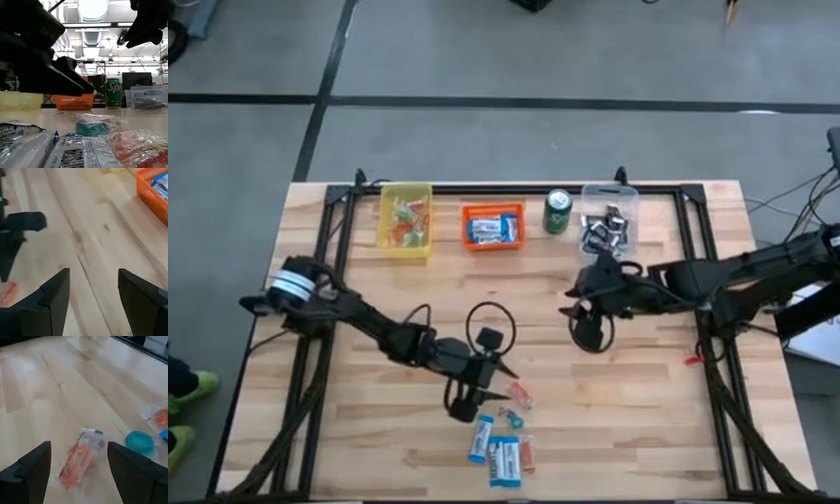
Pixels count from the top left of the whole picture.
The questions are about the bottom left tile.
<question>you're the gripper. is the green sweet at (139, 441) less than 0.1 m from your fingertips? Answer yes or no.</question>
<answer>yes</answer>
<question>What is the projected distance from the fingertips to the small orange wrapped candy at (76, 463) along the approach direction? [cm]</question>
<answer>Something like 3.0 cm.</answer>
